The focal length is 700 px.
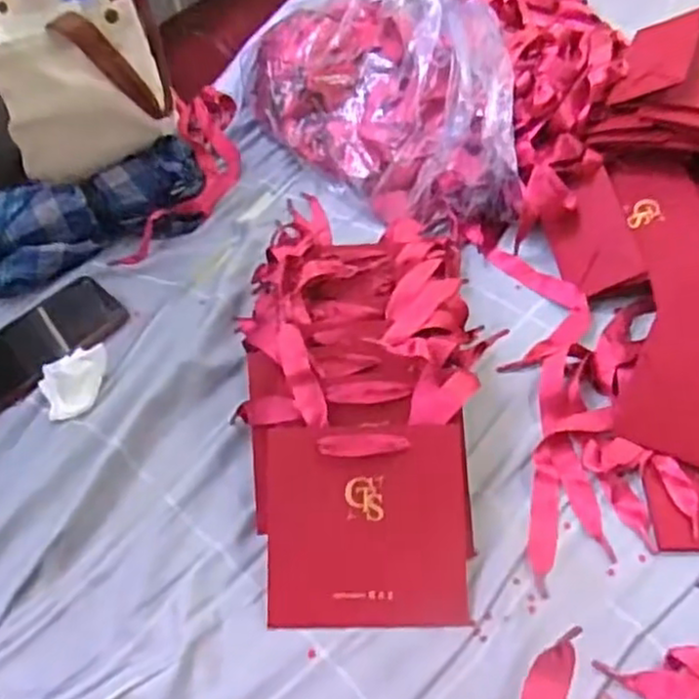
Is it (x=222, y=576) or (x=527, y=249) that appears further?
(x=527, y=249)

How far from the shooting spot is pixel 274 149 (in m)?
0.783

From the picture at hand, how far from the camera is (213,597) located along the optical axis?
50.1 cm

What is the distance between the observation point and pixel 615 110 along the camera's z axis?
0.659 meters

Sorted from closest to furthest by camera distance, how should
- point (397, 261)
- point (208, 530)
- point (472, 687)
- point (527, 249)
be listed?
point (472, 687) < point (208, 530) < point (397, 261) < point (527, 249)

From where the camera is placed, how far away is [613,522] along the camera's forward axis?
1.710 ft

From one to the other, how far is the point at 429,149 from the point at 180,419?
36.0 cm

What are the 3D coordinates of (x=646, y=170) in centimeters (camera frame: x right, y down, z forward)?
(28.3, -17.0, 66.6)

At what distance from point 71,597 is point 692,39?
28.71 inches

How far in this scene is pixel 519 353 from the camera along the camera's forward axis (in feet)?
2.023

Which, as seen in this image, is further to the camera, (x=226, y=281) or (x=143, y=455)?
(x=226, y=281)

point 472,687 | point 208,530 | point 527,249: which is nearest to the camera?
point 472,687

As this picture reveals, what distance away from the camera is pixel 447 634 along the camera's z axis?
1.583 ft

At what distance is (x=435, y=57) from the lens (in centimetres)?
71.9

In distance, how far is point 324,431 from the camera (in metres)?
0.513

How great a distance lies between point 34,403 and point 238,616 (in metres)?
0.265

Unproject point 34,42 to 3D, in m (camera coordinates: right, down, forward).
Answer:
(-0.268, -0.261, 0.596)

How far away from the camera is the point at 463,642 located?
480 millimetres

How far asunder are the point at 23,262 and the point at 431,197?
399mm

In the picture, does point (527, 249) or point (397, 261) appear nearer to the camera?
point (397, 261)

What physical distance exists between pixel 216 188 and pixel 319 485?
0.385m

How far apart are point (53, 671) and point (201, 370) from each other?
0.816 ft

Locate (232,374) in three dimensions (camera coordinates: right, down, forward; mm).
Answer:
(-104, 22, 624)
